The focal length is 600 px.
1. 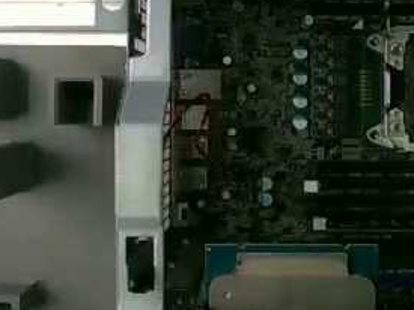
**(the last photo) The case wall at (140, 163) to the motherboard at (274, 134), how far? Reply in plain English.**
As the crow flies, the case wall at (140, 163) to the motherboard at (274, 134) is 15.9 cm.

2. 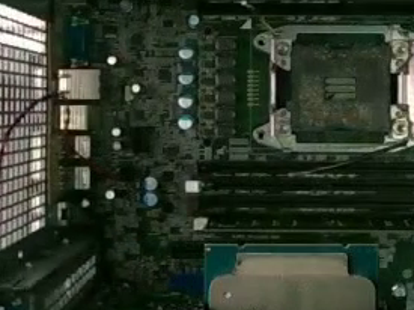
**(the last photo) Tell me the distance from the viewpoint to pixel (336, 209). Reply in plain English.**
Pixel (336, 209) appears at a camera distance of 35.6 cm.

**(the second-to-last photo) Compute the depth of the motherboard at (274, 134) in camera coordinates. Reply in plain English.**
The motherboard at (274, 134) lies at roughly 35.7 cm from the camera.

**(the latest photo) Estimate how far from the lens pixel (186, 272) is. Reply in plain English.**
The depth of pixel (186, 272) is 36.8 cm.

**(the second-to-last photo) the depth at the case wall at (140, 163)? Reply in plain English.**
The range from the camera to the case wall at (140, 163) is 21.2 cm.

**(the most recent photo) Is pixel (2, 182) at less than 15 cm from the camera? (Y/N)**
N

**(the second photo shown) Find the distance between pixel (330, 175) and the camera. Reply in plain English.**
Pixel (330, 175) is at a depth of 35.5 cm.

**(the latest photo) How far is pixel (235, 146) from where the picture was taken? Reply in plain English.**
Relative to the camera, pixel (235, 146) sits at a depth of 36.0 cm.

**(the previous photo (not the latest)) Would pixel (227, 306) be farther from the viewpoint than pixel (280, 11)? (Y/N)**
N

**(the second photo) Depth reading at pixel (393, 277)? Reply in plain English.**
The distance between the lens and pixel (393, 277) is 35.9 cm.

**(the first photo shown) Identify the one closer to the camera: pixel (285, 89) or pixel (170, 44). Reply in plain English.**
Between pixel (285, 89) and pixel (170, 44), the one closer to the camera is pixel (170, 44).

